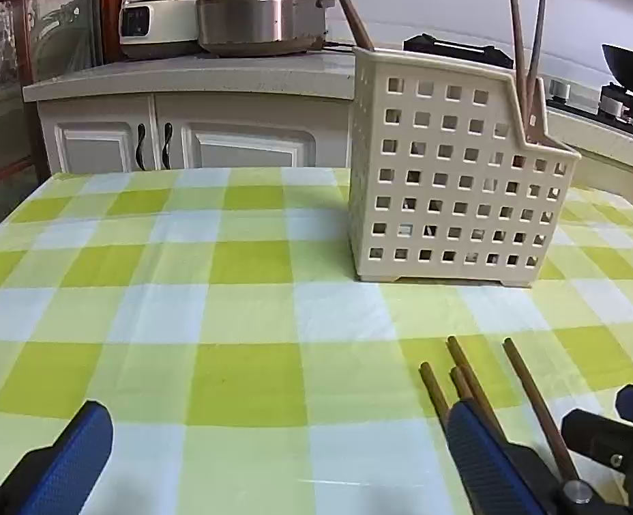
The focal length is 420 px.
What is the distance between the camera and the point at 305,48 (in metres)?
0.891

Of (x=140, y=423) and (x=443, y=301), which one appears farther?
(x=443, y=301)

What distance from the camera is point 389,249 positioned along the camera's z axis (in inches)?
10.62

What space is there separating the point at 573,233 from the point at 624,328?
0.502 ft

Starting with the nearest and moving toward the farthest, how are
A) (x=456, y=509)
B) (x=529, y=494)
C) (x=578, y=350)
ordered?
(x=529, y=494)
(x=456, y=509)
(x=578, y=350)

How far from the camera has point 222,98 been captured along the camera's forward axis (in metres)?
0.670

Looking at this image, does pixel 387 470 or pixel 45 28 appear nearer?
pixel 387 470

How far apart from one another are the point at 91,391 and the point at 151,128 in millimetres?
671

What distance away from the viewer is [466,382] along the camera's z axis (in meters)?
0.206

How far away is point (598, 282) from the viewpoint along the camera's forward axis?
30.6cm

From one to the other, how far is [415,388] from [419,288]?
9.1 centimetres

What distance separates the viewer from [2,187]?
0.919 metres

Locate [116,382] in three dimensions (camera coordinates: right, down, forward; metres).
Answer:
(-0.103, 0.064, 0.194)

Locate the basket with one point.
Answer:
[460,182]

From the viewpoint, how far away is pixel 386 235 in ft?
0.867

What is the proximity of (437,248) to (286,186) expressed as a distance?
199mm

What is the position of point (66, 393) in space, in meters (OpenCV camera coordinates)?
(-0.129, 0.069, 0.182)

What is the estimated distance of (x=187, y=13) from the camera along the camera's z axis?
2.919 feet

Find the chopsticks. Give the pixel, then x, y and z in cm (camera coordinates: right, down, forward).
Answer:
(473, 380), at (8.4, 6.3, 20.6)
